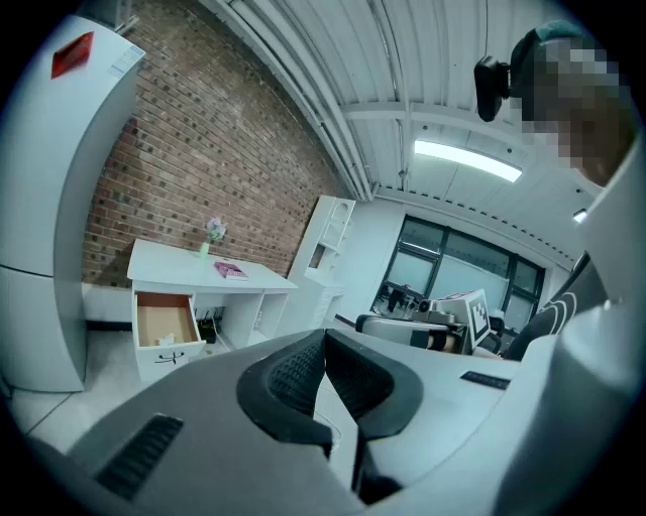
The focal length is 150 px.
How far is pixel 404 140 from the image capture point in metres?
1.64

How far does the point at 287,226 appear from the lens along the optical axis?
1.96 meters

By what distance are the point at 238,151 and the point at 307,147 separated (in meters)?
0.96

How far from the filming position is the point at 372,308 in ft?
9.56

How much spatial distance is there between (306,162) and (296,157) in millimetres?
199

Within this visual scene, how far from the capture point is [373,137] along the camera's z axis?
73.33 inches

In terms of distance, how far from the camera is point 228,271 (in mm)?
930

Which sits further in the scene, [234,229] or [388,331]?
[234,229]

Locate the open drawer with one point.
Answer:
(165, 321)

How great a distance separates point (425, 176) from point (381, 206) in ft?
3.61

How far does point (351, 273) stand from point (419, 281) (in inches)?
57.17

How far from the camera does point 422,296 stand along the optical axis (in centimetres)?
266.1

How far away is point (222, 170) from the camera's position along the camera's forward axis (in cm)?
105.4

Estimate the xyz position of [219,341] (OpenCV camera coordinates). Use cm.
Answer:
(-100.5, 83.6, 120.1)

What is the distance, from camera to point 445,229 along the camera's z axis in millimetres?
2810

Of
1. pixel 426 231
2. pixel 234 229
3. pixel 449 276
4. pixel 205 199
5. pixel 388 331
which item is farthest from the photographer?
pixel 426 231

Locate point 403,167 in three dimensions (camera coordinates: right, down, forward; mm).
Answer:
(1311, -1439, 2122)

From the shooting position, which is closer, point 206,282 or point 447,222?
point 206,282
